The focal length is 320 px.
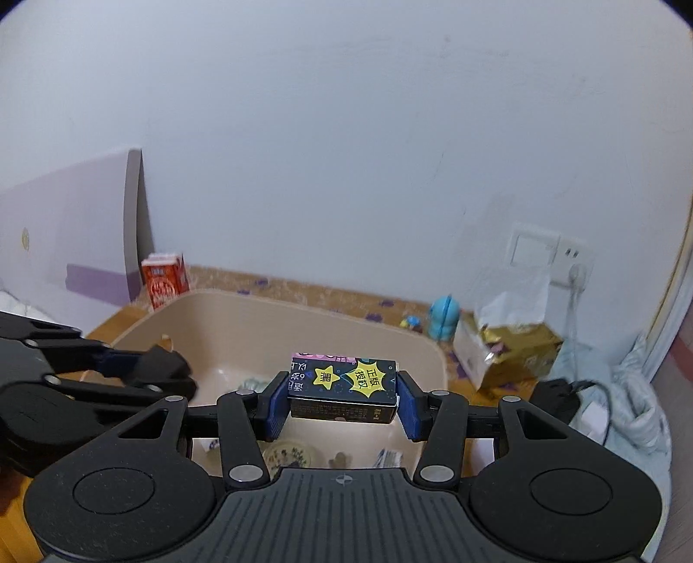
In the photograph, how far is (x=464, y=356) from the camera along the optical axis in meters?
0.42

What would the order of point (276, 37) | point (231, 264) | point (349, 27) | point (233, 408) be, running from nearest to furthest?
point (233, 408)
point (349, 27)
point (276, 37)
point (231, 264)

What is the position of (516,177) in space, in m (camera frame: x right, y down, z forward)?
(0.277, -0.202, 0.432)

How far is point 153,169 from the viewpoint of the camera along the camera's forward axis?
0.60 m

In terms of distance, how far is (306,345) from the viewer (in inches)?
13.35

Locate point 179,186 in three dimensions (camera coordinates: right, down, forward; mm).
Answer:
(-350, -256, 603)

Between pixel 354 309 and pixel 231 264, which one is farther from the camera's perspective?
pixel 231 264

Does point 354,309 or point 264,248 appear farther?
point 264,248

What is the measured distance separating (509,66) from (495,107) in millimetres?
79

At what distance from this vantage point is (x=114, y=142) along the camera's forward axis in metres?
0.59

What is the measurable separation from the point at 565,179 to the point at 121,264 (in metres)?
0.91

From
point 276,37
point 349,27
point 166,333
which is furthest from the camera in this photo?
point 276,37

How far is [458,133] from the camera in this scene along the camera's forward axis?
426 mm

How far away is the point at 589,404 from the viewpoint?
15.33 inches

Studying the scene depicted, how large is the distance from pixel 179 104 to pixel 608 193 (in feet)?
2.71

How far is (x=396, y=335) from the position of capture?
29.7 cm

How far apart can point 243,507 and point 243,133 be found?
608 mm

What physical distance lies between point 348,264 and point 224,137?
0.34 m

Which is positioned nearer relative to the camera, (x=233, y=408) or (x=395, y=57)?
(x=233, y=408)

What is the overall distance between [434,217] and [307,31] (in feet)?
1.29

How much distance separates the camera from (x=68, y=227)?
0.66 metres

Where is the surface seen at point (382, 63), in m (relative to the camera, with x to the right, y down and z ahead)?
(0.063, -0.379, 0.400)

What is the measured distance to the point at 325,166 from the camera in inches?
20.11
